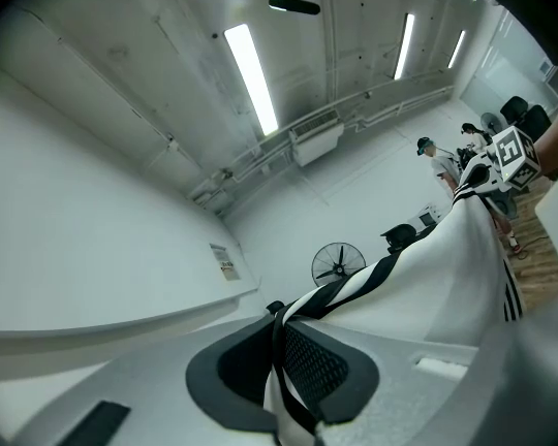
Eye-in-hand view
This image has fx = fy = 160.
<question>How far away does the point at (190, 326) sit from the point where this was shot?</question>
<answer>~1.010 meters</answer>
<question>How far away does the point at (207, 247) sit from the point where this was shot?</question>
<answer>~1.853 meters</answer>
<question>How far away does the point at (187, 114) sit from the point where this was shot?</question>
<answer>~1.481 meters</answer>
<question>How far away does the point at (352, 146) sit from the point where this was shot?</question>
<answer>~3.134 meters</answer>
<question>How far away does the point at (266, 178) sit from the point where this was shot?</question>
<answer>~3.175 meters</answer>
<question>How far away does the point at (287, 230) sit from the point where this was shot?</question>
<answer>~2.827 meters</answer>
